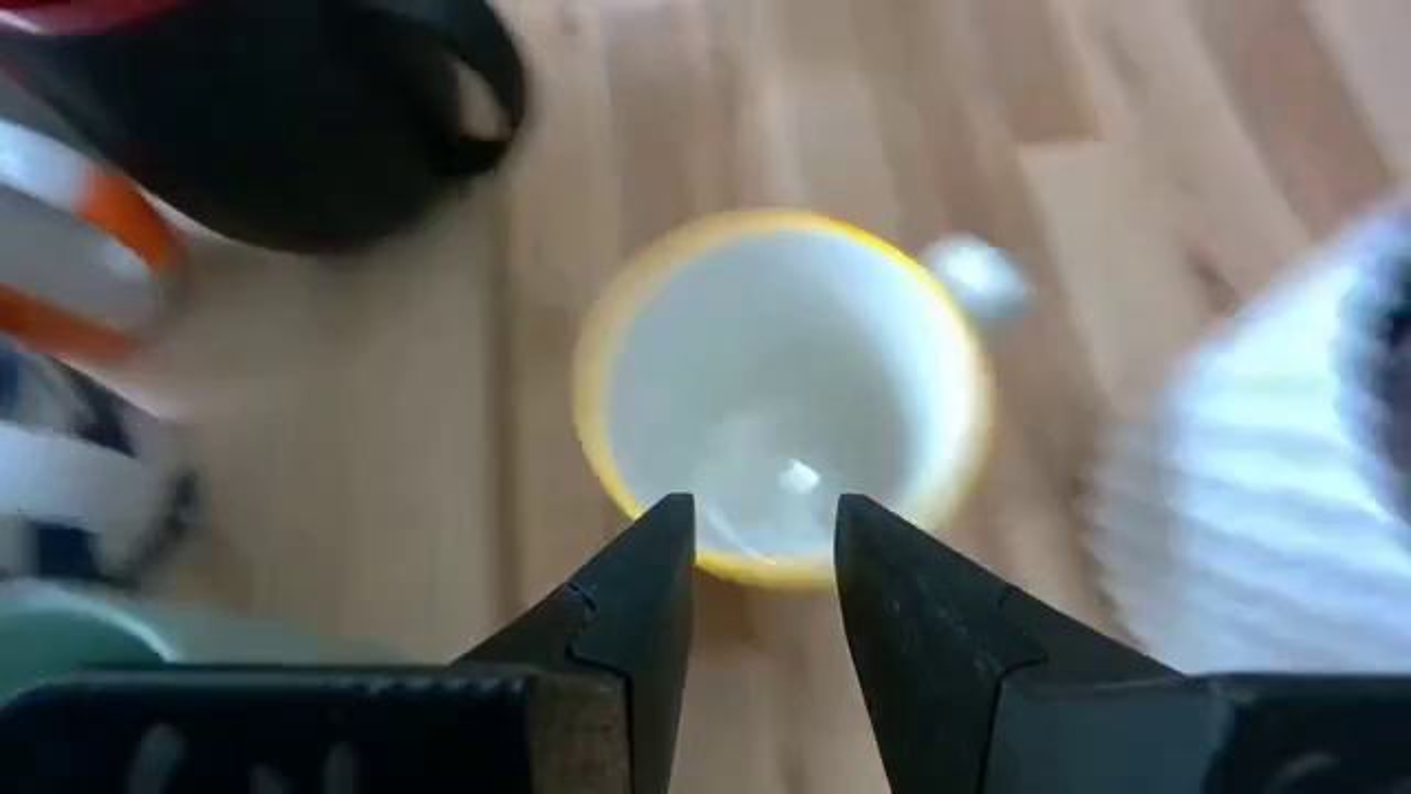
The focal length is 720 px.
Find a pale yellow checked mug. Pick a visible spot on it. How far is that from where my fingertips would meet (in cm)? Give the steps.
Where the fingertips would meet: at (776, 528), depth: about 11.0 cm
Pale yellow checked mug: at (781, 365), depth: about 18.9 cm
Forward = object depth - fingertip depth = 18.9 - 11.0 = 7.9 cm
Right of the fingertips: about 0.9 cm
Down from the fingertips: about -2.9 cm
Straight-line distance = sqrt(forward^2 + right^2 + down^2) = sqrt(7.9^2 + 0.9^2 + (-2.9)^2) = 8.5 cm
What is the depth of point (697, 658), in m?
0.238
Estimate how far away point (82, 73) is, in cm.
16.3
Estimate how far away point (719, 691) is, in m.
0.234
